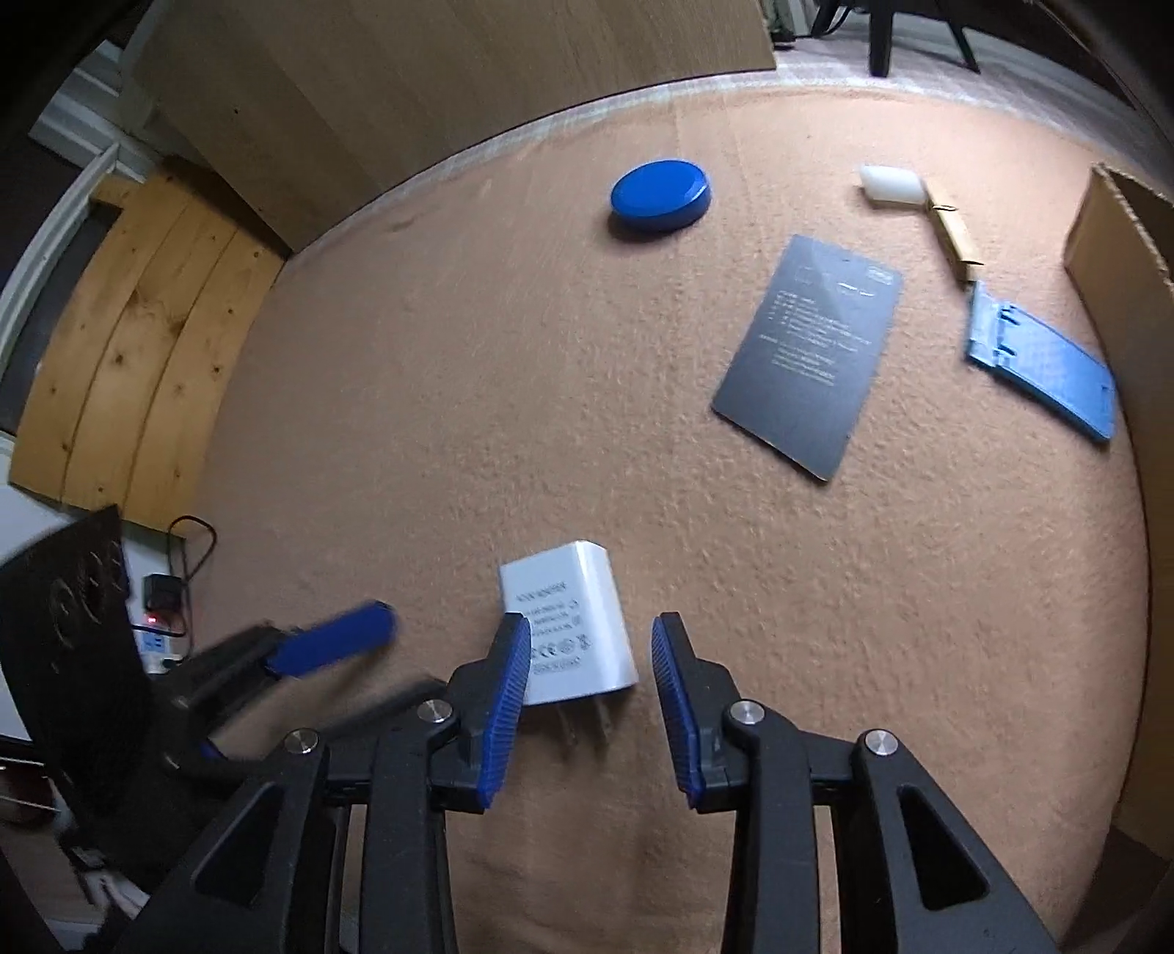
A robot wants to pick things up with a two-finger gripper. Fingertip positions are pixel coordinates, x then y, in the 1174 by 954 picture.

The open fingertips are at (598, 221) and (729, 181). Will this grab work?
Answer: Yes

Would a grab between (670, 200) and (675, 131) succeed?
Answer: No

